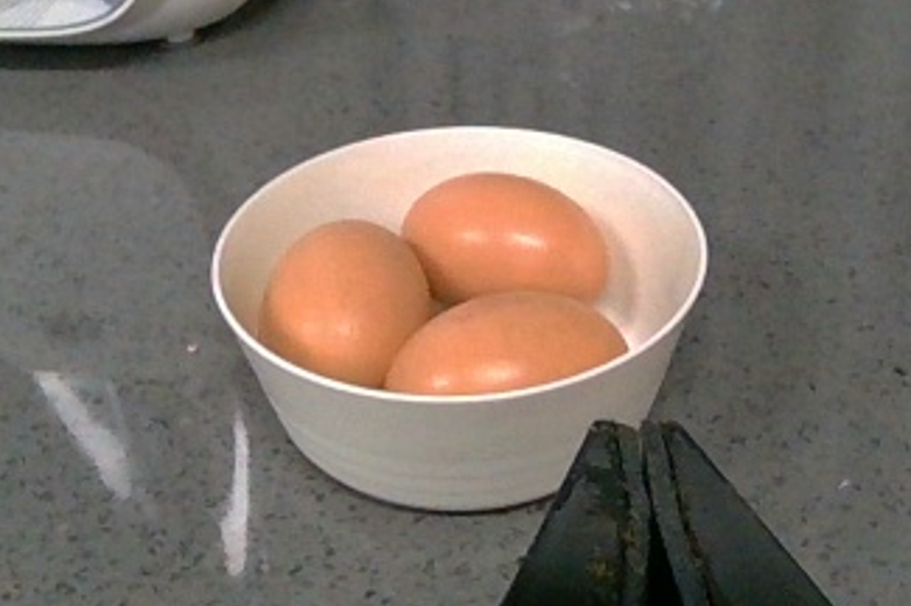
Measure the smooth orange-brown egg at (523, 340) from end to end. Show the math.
True span ≈ 4.9 cm
Endpoints: (402, 350), (617, 333)
Span in the image = √((617 - 402)² + (350 - 333)²) = 216 px
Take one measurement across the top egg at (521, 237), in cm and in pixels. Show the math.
True span ≈ 5.2 cm
Endpoints: (405, 237), (601, 237)
Span in the image = 601 - 405 = 196 px
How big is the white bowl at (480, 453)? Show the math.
True span ≈ 10.9 cm
Endpoints: (225, 318), (685, 318)
Span in the image = 685 - 225 = 460 px
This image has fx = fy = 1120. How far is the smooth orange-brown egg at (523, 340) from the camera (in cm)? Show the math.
Depth = focal length × true span / span in the image = 1120 × 4.9 / 216 = 25.4 cm
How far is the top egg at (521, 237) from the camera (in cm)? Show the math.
Depth = focal length × true span / span in the image = 1120 × 5.2 / 196 = 29.7 cm
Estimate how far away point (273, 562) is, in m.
0.245
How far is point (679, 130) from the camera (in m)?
0.428
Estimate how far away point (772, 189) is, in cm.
38.5
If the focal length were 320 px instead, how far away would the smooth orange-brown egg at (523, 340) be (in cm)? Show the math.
Depth = focal length × true span / span in the image = 320 × 4.9 / 216 = 7.3 cm
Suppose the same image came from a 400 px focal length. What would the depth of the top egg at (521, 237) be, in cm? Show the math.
Depth = focal length × true span / span in the image = 400 × 5.2 / 196 = 10.6 cm
